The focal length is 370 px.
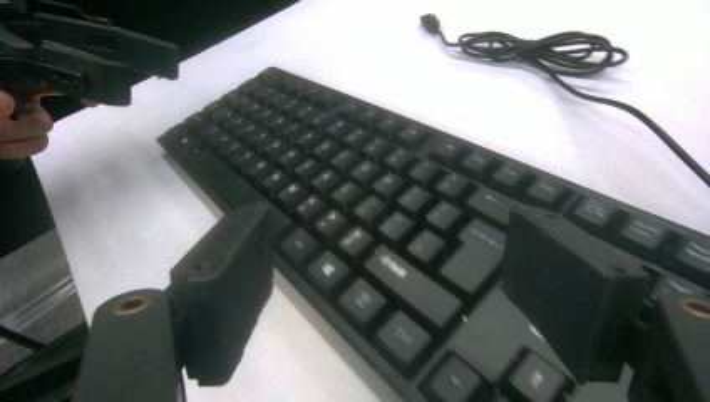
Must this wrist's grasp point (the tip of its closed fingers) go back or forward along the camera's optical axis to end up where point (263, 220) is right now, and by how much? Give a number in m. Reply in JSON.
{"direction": "back", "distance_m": 0.021}

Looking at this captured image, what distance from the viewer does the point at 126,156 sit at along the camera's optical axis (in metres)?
0.331

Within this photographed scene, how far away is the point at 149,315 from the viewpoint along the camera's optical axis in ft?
0.199

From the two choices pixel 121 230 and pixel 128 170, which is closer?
pixel 121 230

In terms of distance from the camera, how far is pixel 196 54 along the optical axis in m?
0.533

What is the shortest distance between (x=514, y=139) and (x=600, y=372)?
19.0 cm

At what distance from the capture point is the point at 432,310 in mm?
147

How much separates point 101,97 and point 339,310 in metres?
0.173

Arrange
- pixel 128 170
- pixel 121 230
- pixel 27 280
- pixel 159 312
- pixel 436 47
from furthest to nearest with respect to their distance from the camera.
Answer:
pixel 27 280
pixel 436 47
pixel 128 170
pixel 121 230
pixel 159 312

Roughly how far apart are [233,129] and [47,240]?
1.437 meters

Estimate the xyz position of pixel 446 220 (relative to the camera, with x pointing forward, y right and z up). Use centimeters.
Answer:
(17.4, 4.4, -0.9)

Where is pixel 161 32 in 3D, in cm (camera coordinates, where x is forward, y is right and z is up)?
(54.0, -28.8, 25.2)

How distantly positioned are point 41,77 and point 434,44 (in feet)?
1.007

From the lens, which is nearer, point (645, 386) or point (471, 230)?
point (645, 386)

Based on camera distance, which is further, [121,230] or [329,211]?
[121,230]

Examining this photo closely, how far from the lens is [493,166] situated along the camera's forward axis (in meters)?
0.192

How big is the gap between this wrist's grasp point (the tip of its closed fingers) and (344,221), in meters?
0.079

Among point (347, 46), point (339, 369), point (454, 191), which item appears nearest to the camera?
point (339, 369)

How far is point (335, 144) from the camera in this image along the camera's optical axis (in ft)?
0.773

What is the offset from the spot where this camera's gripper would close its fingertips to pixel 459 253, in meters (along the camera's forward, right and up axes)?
(0.049, 0.038, -0.017)

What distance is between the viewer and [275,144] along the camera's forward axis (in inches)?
9.94

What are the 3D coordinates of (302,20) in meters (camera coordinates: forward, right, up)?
(0.485, -0.070, 0.241)

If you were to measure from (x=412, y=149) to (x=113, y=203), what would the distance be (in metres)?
0.236

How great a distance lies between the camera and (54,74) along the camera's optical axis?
0.626ft

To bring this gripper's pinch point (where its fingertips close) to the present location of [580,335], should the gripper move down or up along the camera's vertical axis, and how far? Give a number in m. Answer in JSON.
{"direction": "down", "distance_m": 0.020}

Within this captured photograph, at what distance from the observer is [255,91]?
319 mm

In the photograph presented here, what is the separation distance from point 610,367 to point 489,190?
0.119 m
